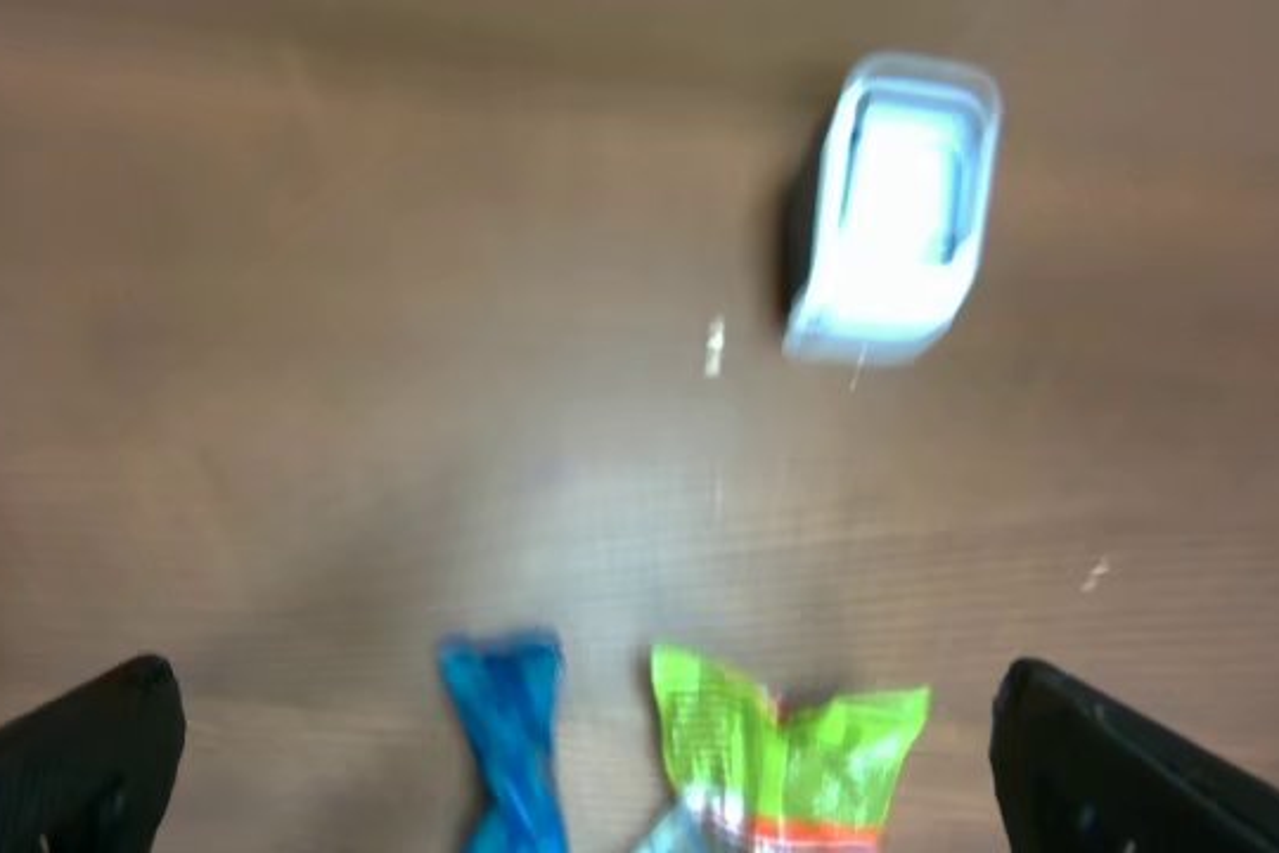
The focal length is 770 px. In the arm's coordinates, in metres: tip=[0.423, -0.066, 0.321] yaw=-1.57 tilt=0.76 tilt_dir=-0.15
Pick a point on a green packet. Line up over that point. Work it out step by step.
Green packet: pixel (780, 780)
Going straight down, the gripper lands at: (488, 669)
Offset right in the picture ≈ 0.135 m
Offset up in the picture ≈ -0.048 m
Picture right, in the arm's axes = (cos(yaw), sin(yaw)) = (cos(-1.57), sin(-1.57)) = (0.001, -1.000)
Picture up, in the arm's axes = (-sin(yaw), cos(yaw)) = (1.000, 0.001)
Move = offset right · picture right + offset up · picture up = 0.135 · (0.001, -1.000) + (-0.048) · (1.000, 0.001) = (-0.048, -0.135) m
New position = tip + move = (0.423, -0.066) + (-0.048, -0.135) = (0.375, -0.201) m
Distance to move = √((-0.048)² + (-0.135)²) = 0.143 m
Lined up to begin with (within 0.02 m)? 0.143 ≥ 0.02, so no
